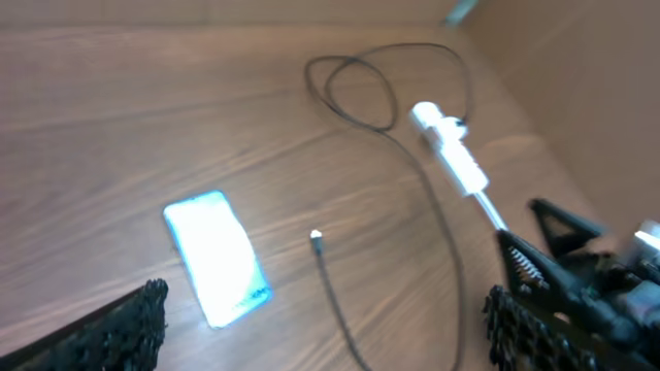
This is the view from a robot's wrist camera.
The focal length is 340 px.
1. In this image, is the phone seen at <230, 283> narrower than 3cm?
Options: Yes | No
No
